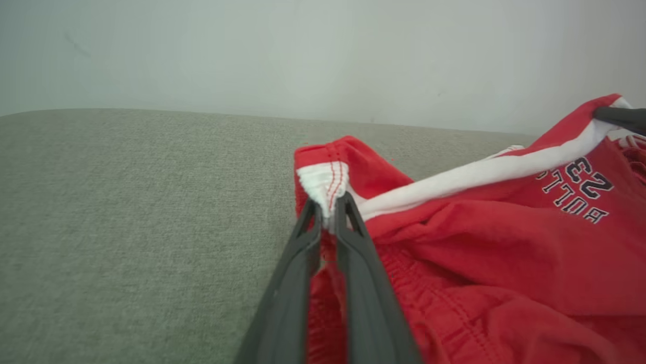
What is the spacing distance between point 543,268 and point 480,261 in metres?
0.03

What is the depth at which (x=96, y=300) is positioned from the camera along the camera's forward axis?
4.12 inches

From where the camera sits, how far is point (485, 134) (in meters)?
0.32

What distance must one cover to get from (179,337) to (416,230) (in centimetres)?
10.9

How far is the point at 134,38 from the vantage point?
30.8 cm

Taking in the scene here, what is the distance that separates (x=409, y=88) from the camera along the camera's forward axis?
411 mm

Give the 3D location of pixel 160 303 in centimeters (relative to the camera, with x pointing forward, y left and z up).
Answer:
(10.8, 7.0, -5.2)

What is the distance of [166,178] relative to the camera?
16.3cm

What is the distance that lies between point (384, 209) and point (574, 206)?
16.6cm

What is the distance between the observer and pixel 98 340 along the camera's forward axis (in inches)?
3.74

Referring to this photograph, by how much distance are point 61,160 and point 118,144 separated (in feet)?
0.12

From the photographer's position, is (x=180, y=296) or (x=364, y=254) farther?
(x=180, y=296)

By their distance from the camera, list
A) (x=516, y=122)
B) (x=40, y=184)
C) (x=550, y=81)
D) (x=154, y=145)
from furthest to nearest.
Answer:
(x=516, y=122) > (x=550, y=81) > (x=154, y=145) > (x=40, y=184)

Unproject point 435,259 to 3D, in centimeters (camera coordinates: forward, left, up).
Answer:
(12.1, -5.3, -3.7)

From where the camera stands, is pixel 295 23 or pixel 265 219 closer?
pixel 265 219

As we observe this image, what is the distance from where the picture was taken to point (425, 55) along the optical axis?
14.95 inches

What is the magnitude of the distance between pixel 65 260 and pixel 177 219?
51 millimetres

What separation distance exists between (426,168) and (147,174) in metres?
0.21

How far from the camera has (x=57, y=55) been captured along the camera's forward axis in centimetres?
30.3

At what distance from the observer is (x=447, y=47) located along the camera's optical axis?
378mm

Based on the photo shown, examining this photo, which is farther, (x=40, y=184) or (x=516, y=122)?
(x=516, y=122)

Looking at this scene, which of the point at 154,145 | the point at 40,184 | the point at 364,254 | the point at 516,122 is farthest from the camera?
the point at 516,122

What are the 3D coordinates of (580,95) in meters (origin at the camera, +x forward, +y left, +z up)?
(0.474, -0.515, 0.171)
